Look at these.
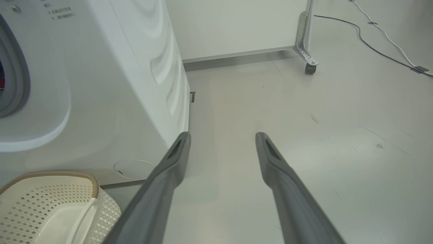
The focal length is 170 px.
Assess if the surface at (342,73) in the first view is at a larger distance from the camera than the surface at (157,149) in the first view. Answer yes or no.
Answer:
yes
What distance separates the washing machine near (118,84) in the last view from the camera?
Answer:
about 23.4 cm
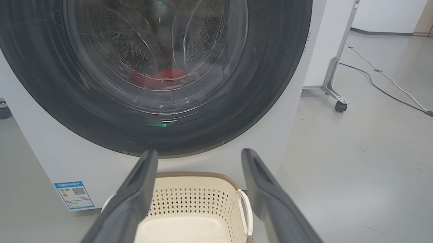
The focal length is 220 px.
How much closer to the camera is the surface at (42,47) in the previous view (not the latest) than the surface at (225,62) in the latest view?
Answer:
18.8 cm
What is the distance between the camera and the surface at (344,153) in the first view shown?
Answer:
about 46.3 cm
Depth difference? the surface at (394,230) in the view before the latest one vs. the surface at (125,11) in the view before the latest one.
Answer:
about 8.6 cm
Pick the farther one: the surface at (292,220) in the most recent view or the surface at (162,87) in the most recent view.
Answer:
the surface at (162,87) in the most recent view
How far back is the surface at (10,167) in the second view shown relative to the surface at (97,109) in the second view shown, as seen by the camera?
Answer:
about 26.9 cm
